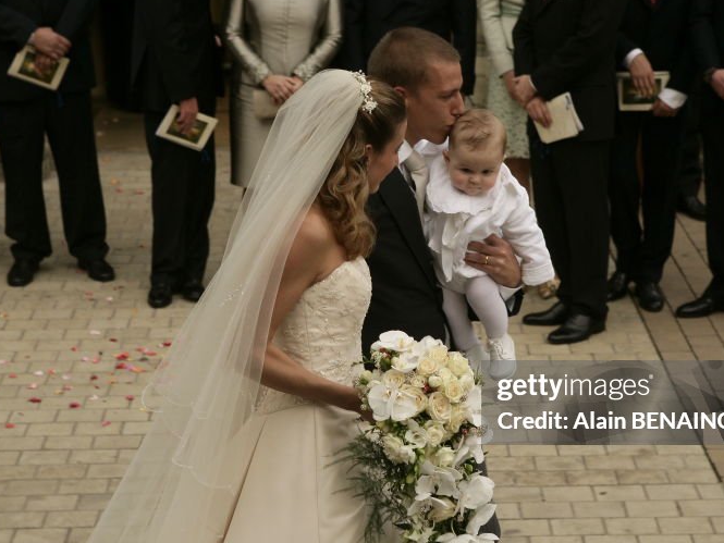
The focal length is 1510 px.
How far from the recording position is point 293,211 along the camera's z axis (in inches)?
164

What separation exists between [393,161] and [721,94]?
4.39 metres

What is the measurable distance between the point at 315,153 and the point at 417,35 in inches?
29.0

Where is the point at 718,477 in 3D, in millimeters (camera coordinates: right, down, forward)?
(1600, 925, 6785)

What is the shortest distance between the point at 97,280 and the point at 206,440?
527cm

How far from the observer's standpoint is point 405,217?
463cm

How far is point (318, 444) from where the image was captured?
4319mm

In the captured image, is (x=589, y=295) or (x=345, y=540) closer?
(x=345, y=540)

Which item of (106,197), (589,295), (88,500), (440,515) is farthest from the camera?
(106,197)

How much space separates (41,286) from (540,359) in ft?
10.3

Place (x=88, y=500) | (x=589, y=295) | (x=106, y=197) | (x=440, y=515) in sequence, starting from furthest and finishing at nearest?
1. (x=106, y=197)
2. (x=589, y=295)
3. (x=88, y=500)
4. (x=440, y=515)

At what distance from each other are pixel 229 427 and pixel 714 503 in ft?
9.88

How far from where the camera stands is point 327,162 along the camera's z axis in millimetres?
4162

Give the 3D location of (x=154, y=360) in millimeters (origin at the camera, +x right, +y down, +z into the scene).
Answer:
(-1118, 480, 8138)

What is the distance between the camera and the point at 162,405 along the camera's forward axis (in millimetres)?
4440

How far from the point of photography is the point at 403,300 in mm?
4671

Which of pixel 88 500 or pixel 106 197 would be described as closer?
pixel 88 500

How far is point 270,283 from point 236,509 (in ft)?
2.19

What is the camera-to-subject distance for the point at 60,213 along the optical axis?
10744 millimetres

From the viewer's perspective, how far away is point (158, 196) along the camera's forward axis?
8.99 m

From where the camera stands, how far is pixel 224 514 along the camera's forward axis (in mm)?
4316

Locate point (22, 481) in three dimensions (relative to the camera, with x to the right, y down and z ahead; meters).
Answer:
(-1.51, 0.93, 6.73)
